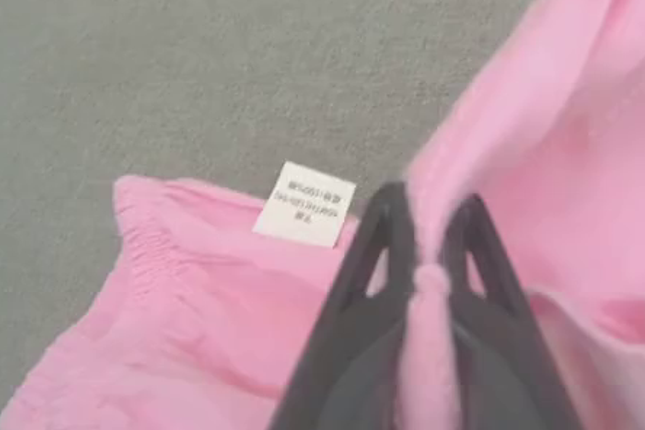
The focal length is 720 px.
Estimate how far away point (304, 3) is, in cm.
33.3
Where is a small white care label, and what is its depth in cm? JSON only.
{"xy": [308, 204], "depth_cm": 22.0}
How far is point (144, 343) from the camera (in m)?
0.210
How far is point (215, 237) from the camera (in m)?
0.218
